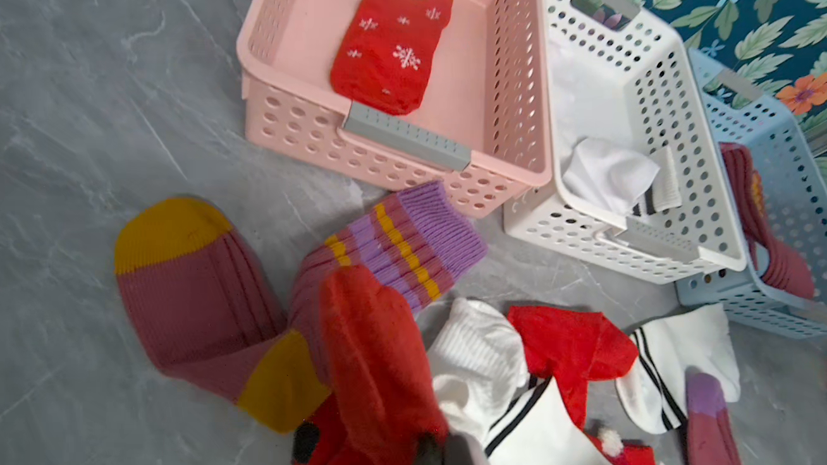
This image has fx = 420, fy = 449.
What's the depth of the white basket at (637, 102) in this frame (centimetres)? 53.5
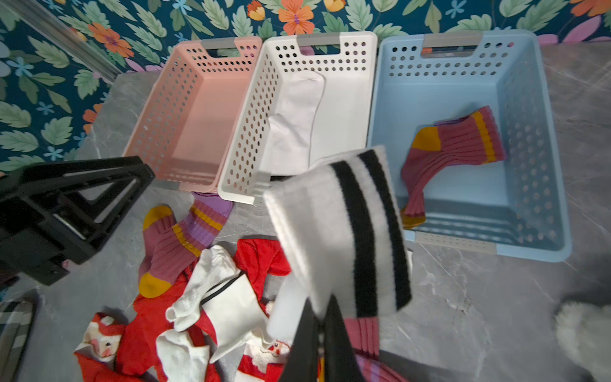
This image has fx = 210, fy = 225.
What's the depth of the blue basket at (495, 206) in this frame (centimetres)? 31.1
